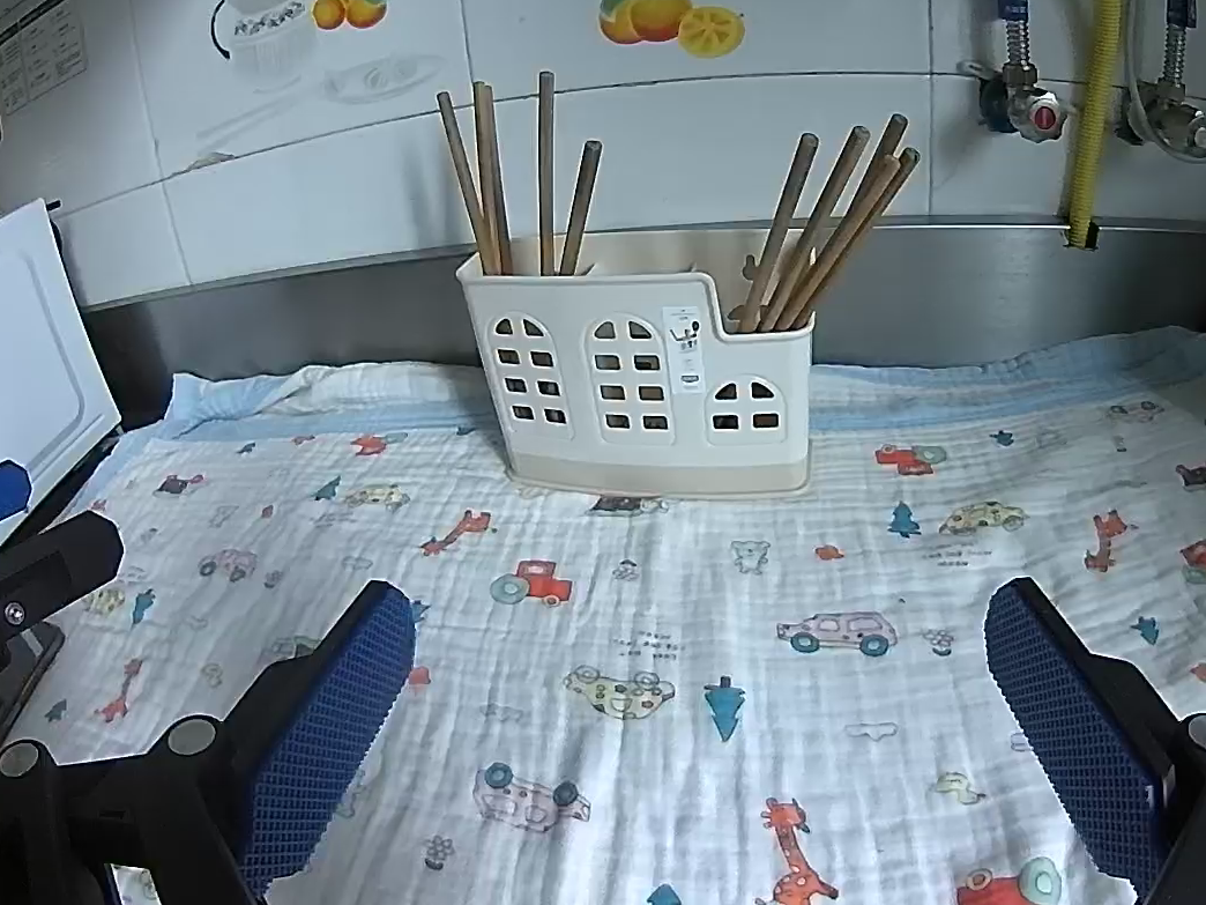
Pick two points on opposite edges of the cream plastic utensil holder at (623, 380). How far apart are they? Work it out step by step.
True size: about 18.7 cm
Edges: (485, 369), (810, 360)
Size in the image = sqrt((810 - 485)^2 + (369 - 360)^2) = 325 px
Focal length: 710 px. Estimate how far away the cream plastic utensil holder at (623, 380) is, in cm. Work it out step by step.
Depth = focal length * true size / size in the image = 710 * 18.7 / 325 = 40.9 cm
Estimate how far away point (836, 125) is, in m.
0.474
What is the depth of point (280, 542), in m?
0.396
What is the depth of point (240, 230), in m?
0.523
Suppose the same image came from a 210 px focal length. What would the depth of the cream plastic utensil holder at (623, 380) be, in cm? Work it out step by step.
Depth = focal length * true size / size in the image = 210 * 18.7 / 325 = 12.1 cm
